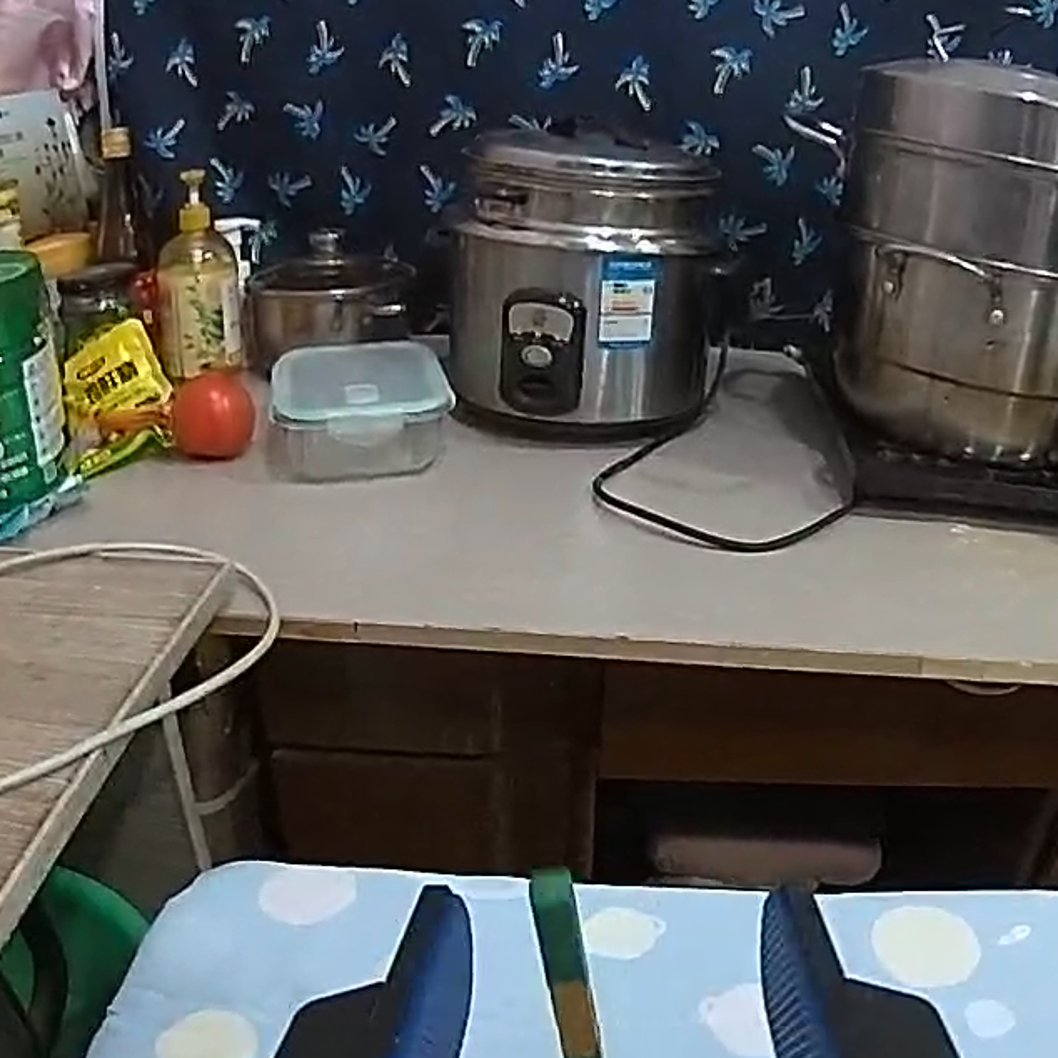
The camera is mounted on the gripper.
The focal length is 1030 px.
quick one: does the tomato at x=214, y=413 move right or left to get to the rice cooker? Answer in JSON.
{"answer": "right"}
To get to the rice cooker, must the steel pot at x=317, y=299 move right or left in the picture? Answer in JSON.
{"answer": "right"}
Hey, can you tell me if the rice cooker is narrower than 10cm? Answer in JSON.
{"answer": false}
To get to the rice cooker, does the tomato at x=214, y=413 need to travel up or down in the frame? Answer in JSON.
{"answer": "up"}
